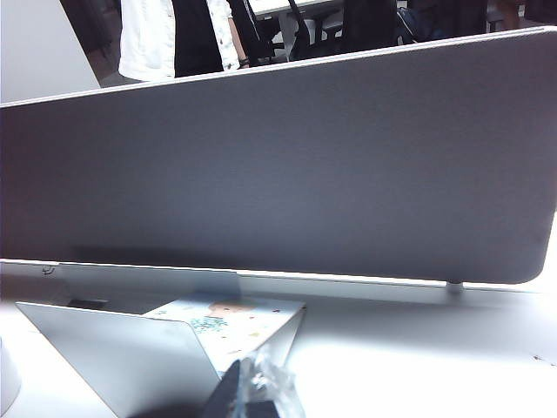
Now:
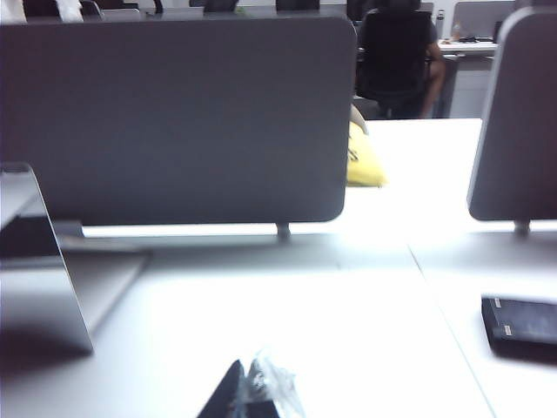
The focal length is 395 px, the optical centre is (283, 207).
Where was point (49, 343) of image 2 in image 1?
out of view
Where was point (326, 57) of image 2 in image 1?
[533, 94]
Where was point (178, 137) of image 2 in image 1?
[331, 192]
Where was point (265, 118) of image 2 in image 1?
[438, 171]
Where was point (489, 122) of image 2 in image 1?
out of view
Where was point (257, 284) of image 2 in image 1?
[426, 371]
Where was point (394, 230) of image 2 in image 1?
out of view
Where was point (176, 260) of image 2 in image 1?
[332, 319]
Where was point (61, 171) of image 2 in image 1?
[218, 222]
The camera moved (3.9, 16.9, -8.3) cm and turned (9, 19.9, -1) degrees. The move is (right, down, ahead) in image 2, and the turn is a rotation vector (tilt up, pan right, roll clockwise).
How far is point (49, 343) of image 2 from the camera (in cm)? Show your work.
In image 1: out of view, so can't triangulate
Depth by eye ≈ 44.3 cm
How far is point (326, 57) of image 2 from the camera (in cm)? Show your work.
In image 1: (533, 94)
Lens distortion: small
With the camera's turn undone = (533, 94) rotated by (-9, -19.9, 1) degrees = (367, 172)
Parallax in y = 172 − 57 = 115 px
Pixels from centre = 172 − 207 = -35 px
Depth = (focal length × move down − pixels from centre × move ahead) / parallax = (395 × 16.9 − (-35) × (-8.3)) / 115 = (6675.5 − 290.5) / 115 = 6385 / 115 = 55.5 cm
